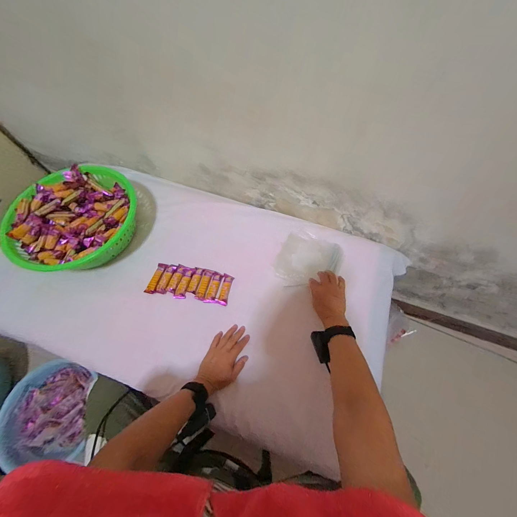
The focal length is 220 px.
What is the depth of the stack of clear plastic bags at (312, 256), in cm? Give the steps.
Opposite edges: (274, 260), (341, 260)
True size ≈ 19.4 cm
Size in the image = 341 − 274 = 67 px
Depth = focal length × true size / size in the image = 220 × 19.4 / 67 = 63.7 cm
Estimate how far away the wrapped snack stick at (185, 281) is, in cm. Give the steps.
Opposite edges: (189, 268), (178, 298)
True size ≈ 9.1 cm
Size in the image = √((189 − 178)² + (298 − 268)²) = 32 px
Depth = focal length × true size / size in the image = 220 × 9.1 / 32 = 62.6 cm
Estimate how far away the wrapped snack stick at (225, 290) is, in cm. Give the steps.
Opposite edges: (230, 275), (220, 305)
True size ≈ 8.7 cm
Size in the image = √((230 − 220)² + (305 − 275)²) = 32 px
Depth = focal length × true size / size in the image = 220 × 8.7 / 32 = 59.8 cm
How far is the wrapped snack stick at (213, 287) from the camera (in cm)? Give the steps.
Opposite edges: (219, 273), (208, 302)
True size ≈ 8.9 cm
Size in the image = √((219 − 208)² + (302 − 273)²) = 31 px
Depth = focal length × true size / size in the image = 220 × 8.9 / 31 = 63.2 cm
